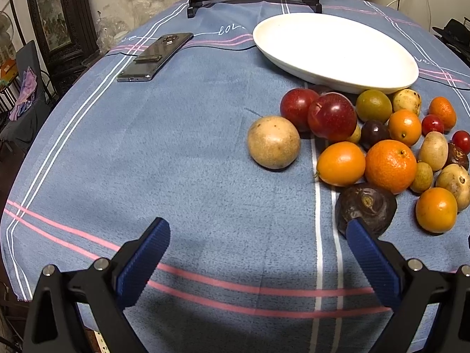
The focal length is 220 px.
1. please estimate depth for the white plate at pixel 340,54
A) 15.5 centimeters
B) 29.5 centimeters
B
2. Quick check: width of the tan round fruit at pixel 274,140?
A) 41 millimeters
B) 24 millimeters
A
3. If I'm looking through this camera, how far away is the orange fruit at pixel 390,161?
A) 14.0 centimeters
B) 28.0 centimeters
A
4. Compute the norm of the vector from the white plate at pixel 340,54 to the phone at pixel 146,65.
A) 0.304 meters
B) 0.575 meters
A
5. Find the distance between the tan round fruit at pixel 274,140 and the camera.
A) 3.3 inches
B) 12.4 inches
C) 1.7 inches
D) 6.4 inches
D
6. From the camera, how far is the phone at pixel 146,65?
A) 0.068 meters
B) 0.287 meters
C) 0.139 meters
B
